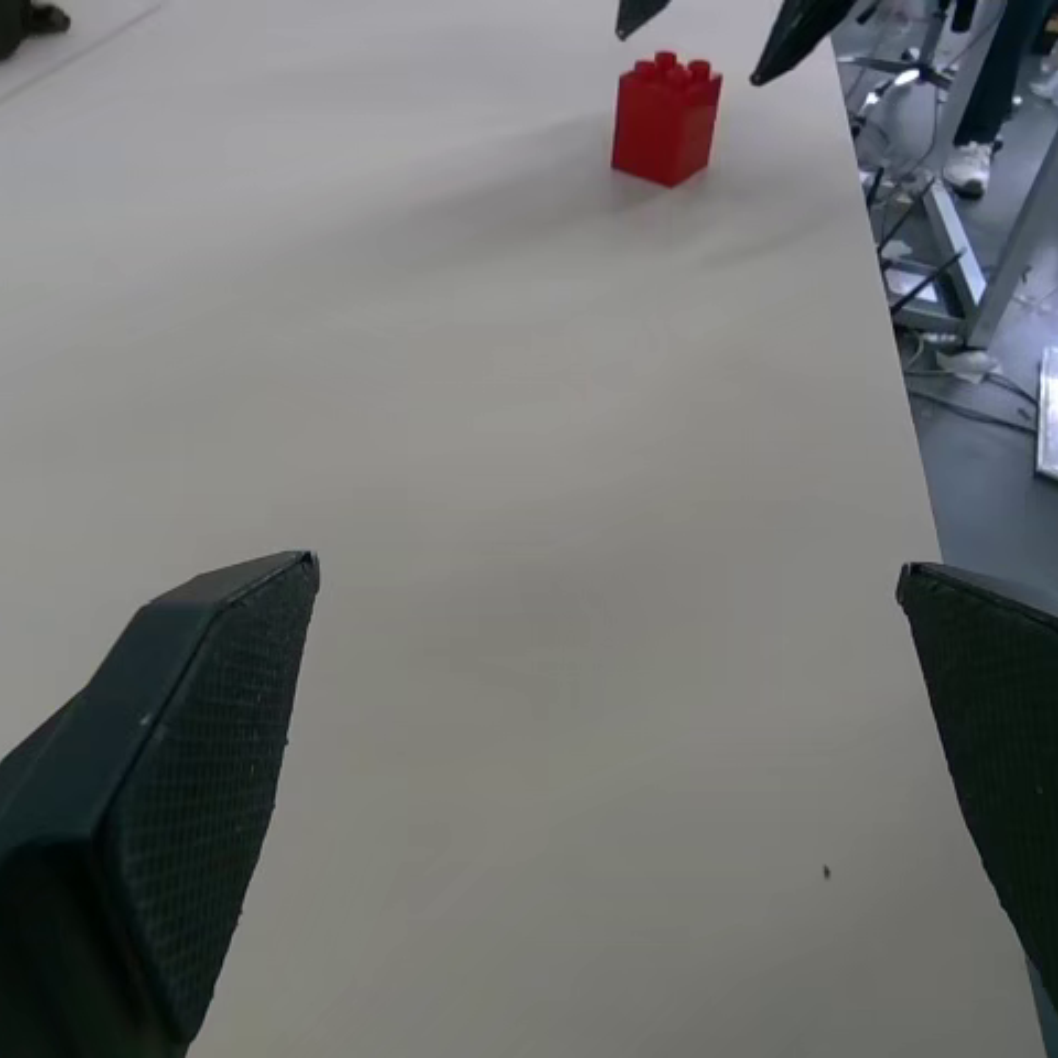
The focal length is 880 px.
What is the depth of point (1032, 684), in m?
0.076
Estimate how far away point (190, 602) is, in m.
0.077
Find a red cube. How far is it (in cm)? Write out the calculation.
Pixel: (664, 122)
Edge pixels: (655, 185), (674, 54)
Apparent size = √((674 - 655)² + (185 - 54)²) = 132 px
Physical size ≈ 5.1 cm
Depth = focal length · physical size / apparent size = 880 · 5.1 / 132 = 34.0 cm
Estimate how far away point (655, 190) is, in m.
0.356
